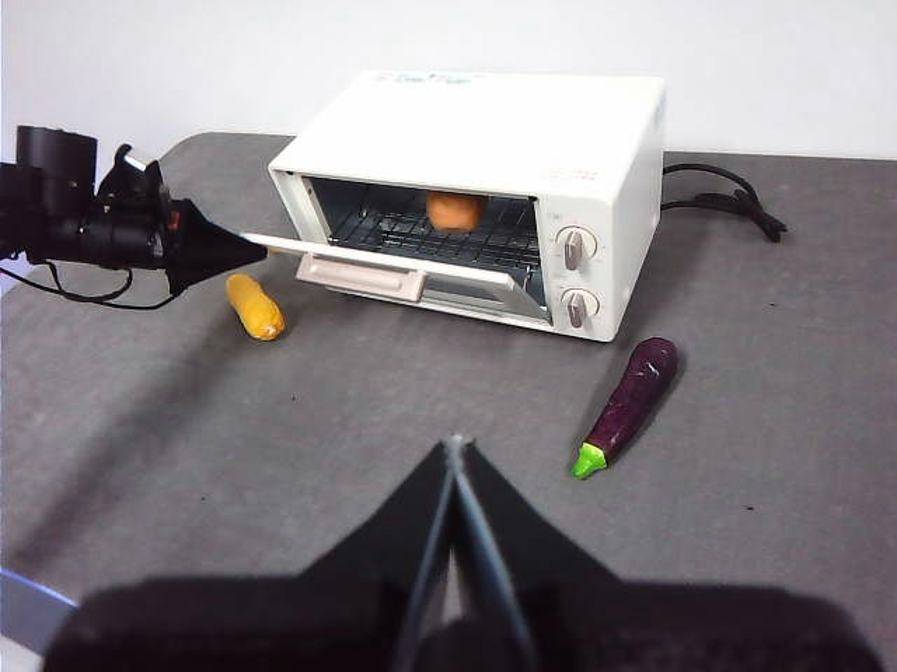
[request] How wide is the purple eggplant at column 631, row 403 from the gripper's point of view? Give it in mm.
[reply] Maybe 40 millimetres.
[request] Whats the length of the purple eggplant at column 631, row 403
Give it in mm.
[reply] Best guess, 152 millimetres.
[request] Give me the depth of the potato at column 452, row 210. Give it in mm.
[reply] Around 621 millimetres.
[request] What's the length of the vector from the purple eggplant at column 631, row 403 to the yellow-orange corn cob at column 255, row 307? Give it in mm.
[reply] ~446 millimetres
